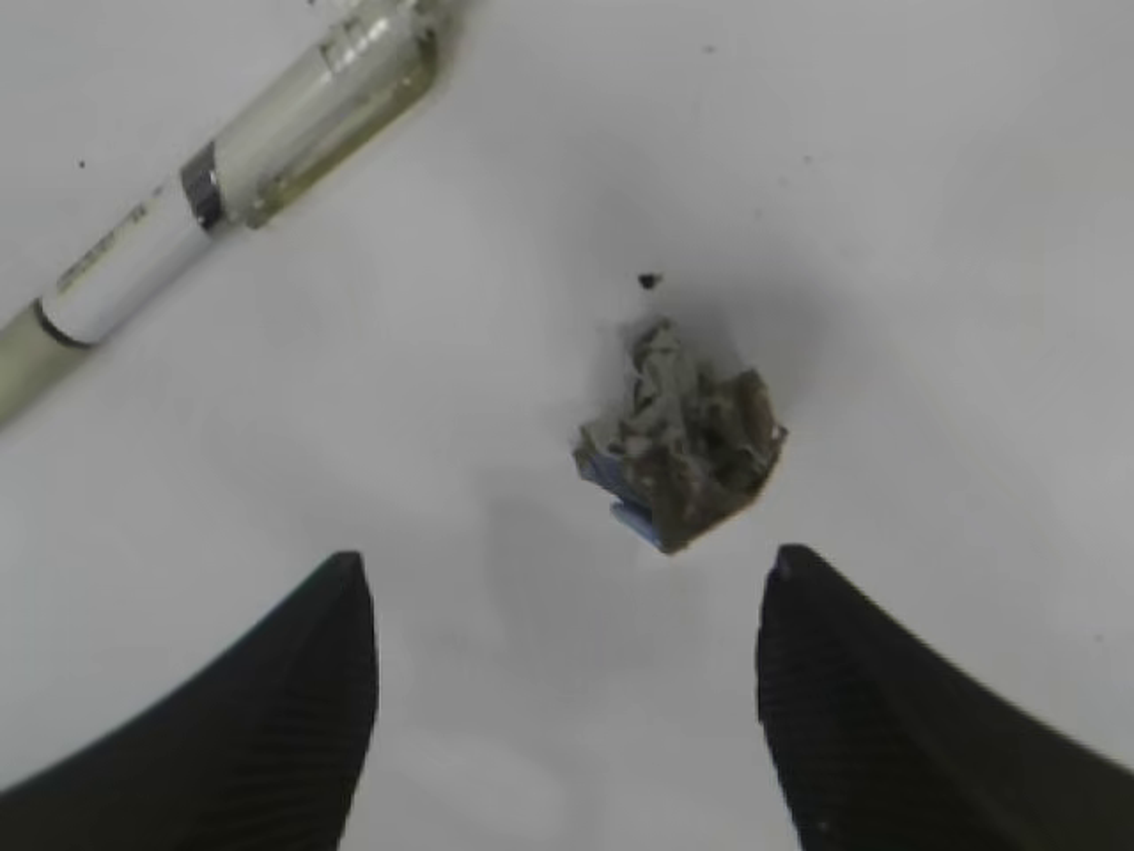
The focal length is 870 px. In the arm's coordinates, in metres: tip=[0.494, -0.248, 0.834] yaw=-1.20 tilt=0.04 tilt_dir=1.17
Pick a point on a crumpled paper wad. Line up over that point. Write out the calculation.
Crumpled paper wad: at (683, 452)
Where the gripper would land: (564, 428)
Gap right in the picture ≈ 0.019 m
Gap up in the picture ≈ 0.008 m (measured parallel to the ground, though from here the point appears below the landing spot)
Picture right, in the arm's axes = (cos(yaw), sin(yaw)) = (cos(-1.20), sin(-1.20)) = (0.362, -0.932)
Picture up, in the arm's axes = (-sin(yaw), cos(yaw)) = (0.932, 0.362)
Move = gap right × picture right + gap up × picture up = 0.019 × (0.362, -0.932) + 0.008 × (0.932, 0.362) = (0.014, -0.015) m
Target = tip + move = (0.494, -0.248) + (0.014, -0.015) = (0.508, -0.263) m
Length of the move = √(0.014² + (-0.015)²) = 0.021 m
Lined up already (within 0.02 m)? 0.021 ≥ 0.02, so no
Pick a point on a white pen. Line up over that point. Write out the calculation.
White pen: at (233, 169)
Where the gripper would land: (564, 428)
Gap right in the picture ≈ -0.053 m
Gap up in the picture ≈ 0.048 m
Picture right, in the arm's axes = (cos(yaw), sin(yaw)) = (cos(-1.20), sin(-1.20)) = (0.362, -0.932)
Picture up, in the arm's axes = (-sin(yaw), cos(yaw)) = (0.932, 0.362)
Move = gap right × picture right + gap up × picture up = -0.053 × (0.362, -0.932) + 0.048 × (0.932, 0.362) = (0.026, 0.067) m
Target = tip + move = (0.494, -0.248) + (0.026, 0.067) = (0.520, -0.181) m
Length of the move = √(0.026² + 0.067²) = 0.072 m
Lined up already (within 0.02 m)? 0.072 ≥ 0.02, so no
